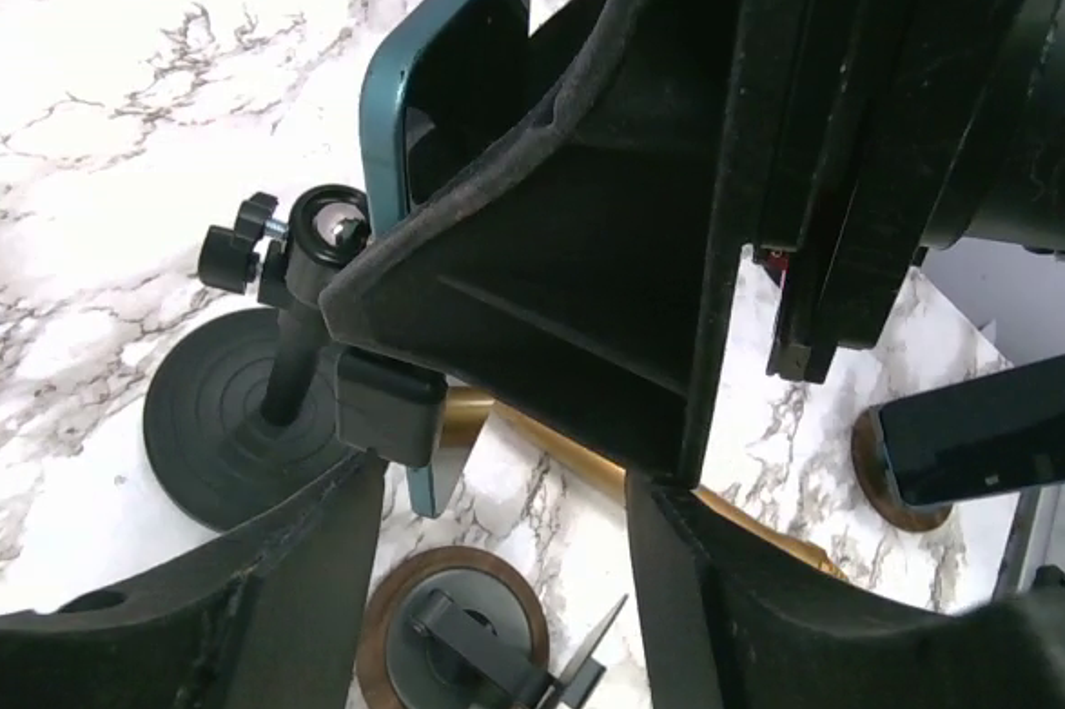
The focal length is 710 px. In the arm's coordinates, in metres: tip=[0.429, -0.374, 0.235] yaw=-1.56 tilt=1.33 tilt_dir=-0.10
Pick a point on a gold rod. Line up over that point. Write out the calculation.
Gold rod: at (468, 407)
Where the gripper would land: (502, 473)
Error right in the image ≈ 0.001 m
Error up in the image ≈ 0.026 m
Image right, in the arm's axes = (cos(yaw), sin(yaw)) = (cos(-1.56), sin(-1.56)) = (0.011, -1.000)
Image up, in the arm's axes = (-sin(yaw), cos(yaw)) = (1.000, 0.011)
Move = error right × image right + error up × image up = 0.001 × (0.011, -1.000) + 0.026 × (1.000, 0.011) = (0.026, -0.001) m
New position = tip + move = (0.429, -0.374) + (0.026, -0.001) = (0.455, -0.375) m
Length of the move = √(0.026² + (-0.001)²) = 0.026 m
Lined up already (within 0.02 m)? 0.026 ≥ 0.02, so no
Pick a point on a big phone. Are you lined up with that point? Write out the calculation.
Big phone: at (445, 84)
Where the gripper would land: (502, 473)
Error right in the image ≈ -0.028 m
Error up in the image ≈ 0.057 m
Image right, in the arm's axes = (cos(yaw), sin(yaw)) = (cos(-1.56), sin(-1.56)) = (0.011, -1.000)
Image up, in the arm's axes = (-sin(yaw), cos(yaw)) = (1.000, 0.011)
Move = error right × image right + error up × image up = -0.028 × (0.011, -1.000) + 0.057 × (1.000, 0.011) = (0.057, 0.029) m
New position = tip + move = (0.429, -0.374) + (0.057, 0.029) = (0.486, -0.345) m
Length of the move = √(0.057² + 0.029²) = 0.064 m
Lined up (within 0.02 m)? 0.064 ≥ 0.02, so no
